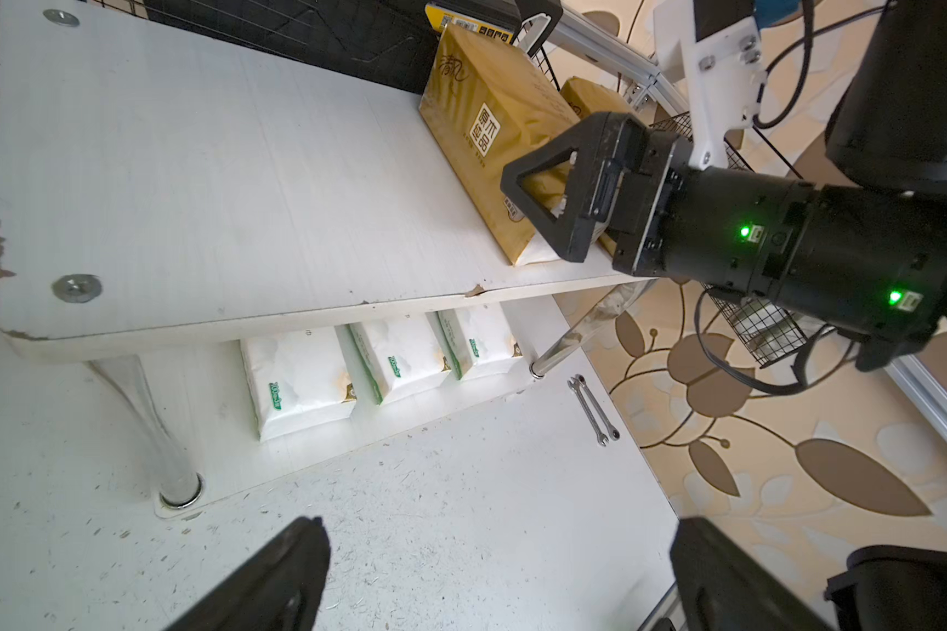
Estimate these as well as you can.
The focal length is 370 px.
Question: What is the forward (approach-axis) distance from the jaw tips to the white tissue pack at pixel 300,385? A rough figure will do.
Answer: Approx. 0.24 m.

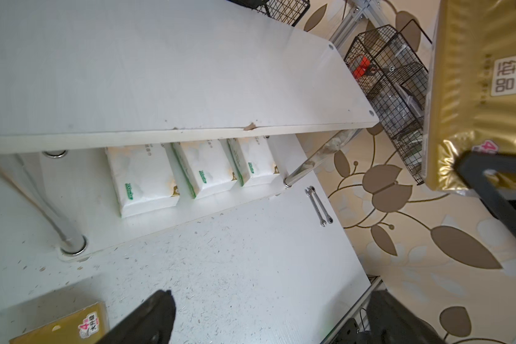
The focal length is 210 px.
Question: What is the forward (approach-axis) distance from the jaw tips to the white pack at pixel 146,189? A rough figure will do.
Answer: Approx. 0.24 m.

